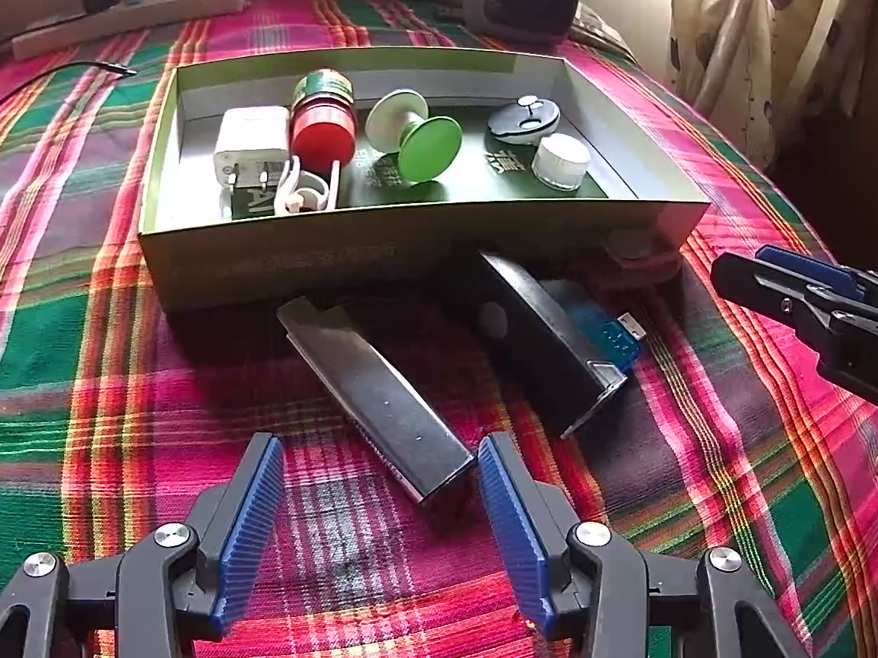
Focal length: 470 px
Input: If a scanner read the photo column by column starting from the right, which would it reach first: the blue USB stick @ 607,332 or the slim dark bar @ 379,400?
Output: The blue USB stick
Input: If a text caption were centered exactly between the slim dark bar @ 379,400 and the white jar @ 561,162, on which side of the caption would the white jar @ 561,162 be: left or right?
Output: Right
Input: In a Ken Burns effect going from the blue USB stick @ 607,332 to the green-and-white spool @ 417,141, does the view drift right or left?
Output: Left
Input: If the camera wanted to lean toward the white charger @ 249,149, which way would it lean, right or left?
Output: Left
